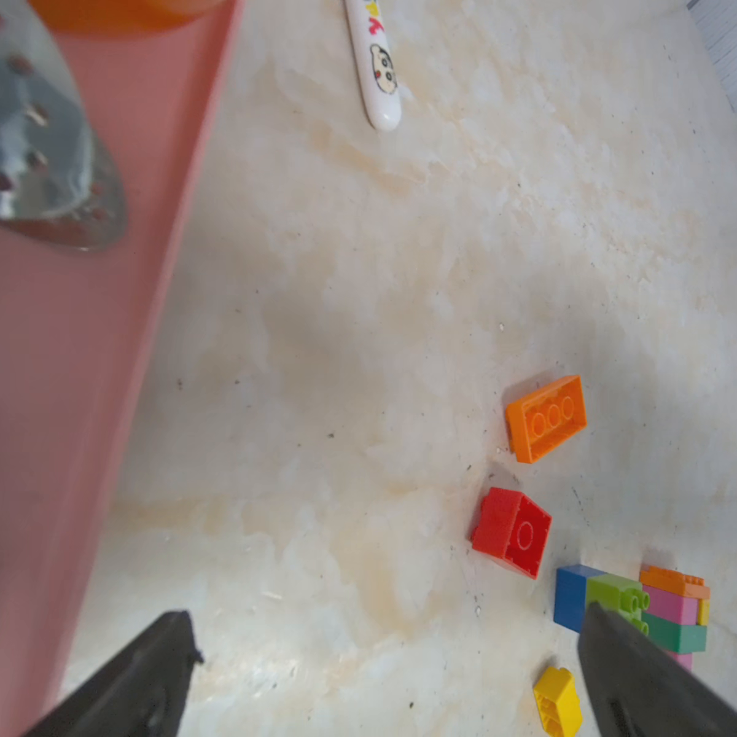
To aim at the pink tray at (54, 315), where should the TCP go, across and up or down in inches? Correction is 3.4in left and 2.2in up.
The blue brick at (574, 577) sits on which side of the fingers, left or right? Confirmed: right.
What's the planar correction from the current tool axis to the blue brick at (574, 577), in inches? It's 4.7in right and 4.8in down.
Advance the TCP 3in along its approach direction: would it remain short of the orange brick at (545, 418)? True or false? true
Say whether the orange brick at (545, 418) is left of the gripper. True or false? false
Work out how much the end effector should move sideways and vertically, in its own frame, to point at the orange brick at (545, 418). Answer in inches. Move the gripper 3.7in right and 1.2in down.
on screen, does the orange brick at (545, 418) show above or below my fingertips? In the photo, the orange brick at (545, 418) is above the fingertips.
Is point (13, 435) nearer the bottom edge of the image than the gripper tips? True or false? False.
